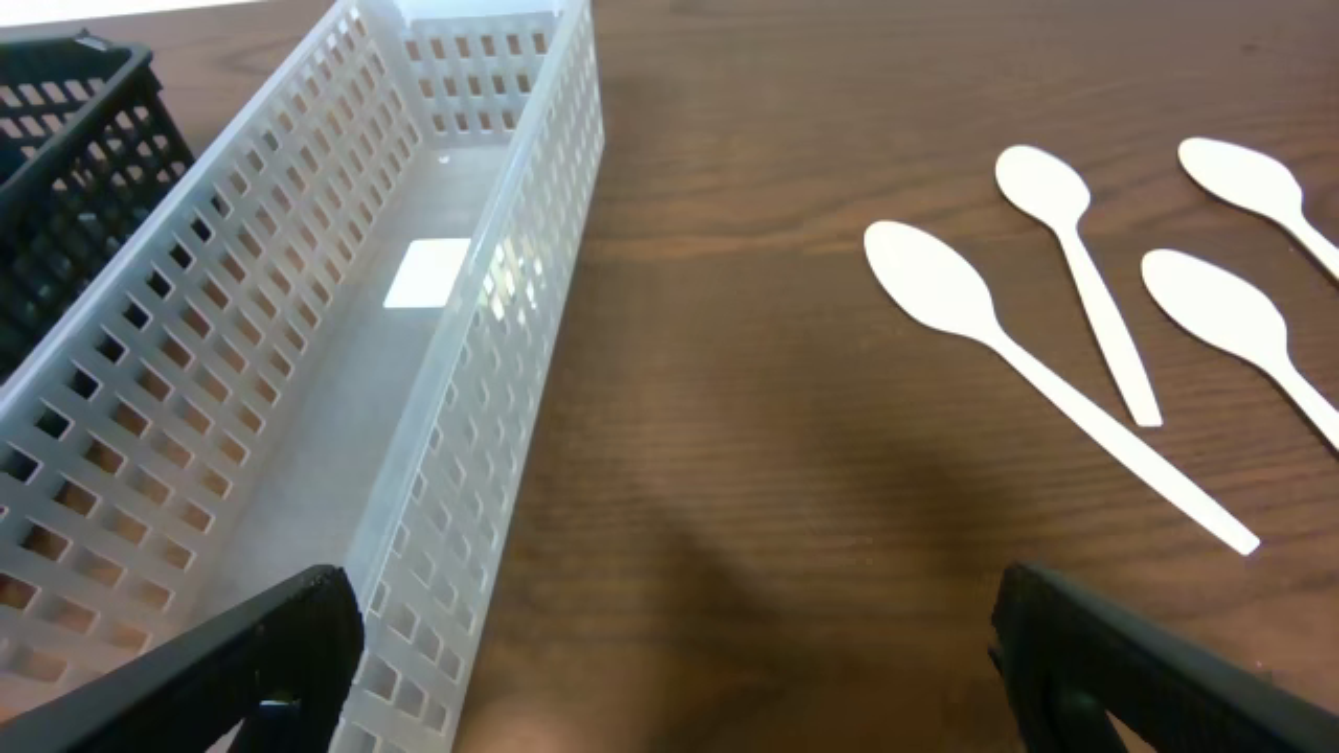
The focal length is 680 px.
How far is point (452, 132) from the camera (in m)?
0.378
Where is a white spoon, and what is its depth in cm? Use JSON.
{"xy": [927, 275], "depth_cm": 29.1}
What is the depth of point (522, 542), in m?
0.233
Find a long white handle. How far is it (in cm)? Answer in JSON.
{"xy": [1118, 440], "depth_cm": 23.4}
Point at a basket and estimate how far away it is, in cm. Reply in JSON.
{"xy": [262, 427], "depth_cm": 27.2}
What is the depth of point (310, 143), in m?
0.299
